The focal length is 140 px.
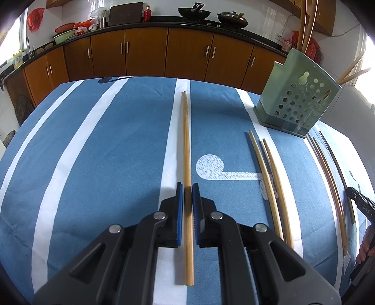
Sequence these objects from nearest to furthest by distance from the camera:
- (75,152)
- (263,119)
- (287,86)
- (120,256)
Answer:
(120,256), (75,152), (287,86), (263,119)

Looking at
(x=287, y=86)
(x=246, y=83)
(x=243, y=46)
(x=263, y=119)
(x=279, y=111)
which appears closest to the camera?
(x=287, y=86)

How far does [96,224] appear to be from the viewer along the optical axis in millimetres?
95

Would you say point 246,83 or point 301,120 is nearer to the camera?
point 301,120

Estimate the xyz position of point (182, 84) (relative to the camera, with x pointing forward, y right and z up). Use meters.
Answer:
(0.266, -0.009, 0.138)

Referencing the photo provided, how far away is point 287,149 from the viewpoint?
19.4cm

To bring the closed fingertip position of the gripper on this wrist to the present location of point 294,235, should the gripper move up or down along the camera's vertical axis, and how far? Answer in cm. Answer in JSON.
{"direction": "down", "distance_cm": 5.7}

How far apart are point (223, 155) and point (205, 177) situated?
3.9cm

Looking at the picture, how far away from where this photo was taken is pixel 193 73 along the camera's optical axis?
3.904 ft

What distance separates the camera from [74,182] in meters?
0.11

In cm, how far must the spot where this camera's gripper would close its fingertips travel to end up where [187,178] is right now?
1.2

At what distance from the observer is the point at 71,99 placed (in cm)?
20.2

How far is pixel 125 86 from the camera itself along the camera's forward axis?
0.24m

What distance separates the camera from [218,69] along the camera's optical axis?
114.5 centimetres

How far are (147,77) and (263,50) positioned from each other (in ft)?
4.23

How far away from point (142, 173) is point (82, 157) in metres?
0.08

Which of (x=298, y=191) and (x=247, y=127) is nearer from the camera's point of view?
(x=298, y=191)

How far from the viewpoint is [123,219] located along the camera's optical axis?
10.4 centimetres

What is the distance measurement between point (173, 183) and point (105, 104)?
0.18m

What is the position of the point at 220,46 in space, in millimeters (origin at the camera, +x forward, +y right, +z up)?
(961, 285, 916)

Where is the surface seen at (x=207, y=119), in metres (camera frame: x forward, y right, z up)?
(0.205, 0.030, 0.050)

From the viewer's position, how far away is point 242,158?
6.55 inches

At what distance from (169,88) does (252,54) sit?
1.24m

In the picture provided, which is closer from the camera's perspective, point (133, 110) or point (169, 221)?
point (169, 221)

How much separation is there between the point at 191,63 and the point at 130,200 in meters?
1.30

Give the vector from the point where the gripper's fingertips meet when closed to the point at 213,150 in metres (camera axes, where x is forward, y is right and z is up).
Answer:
(0.037, 0.031, 0.038)

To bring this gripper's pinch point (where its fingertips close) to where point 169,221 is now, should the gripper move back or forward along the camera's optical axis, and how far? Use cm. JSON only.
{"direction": "back", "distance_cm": 5.6}
